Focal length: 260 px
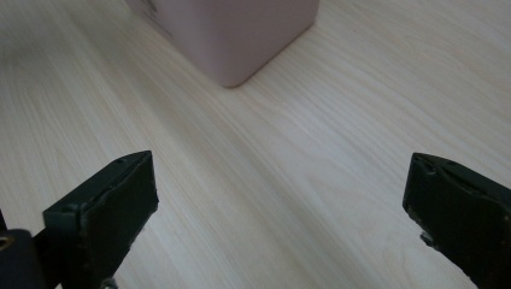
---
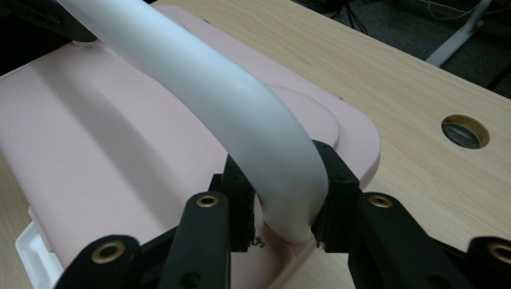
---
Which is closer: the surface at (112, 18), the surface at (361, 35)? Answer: the surface at (112, 18)
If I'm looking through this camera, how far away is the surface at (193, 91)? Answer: 6.7 cm
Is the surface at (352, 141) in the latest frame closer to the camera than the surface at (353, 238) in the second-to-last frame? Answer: yes
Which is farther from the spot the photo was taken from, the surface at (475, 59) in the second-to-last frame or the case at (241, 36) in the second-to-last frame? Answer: the surface at (475, 59) in the second-to-last frame
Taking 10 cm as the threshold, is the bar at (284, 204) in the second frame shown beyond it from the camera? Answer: no
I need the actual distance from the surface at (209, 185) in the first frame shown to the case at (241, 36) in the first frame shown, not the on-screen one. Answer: 13.5 cm
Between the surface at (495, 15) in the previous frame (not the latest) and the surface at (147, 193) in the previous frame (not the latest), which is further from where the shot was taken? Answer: the surface at (495, 15) in the previous frame (not the latest)
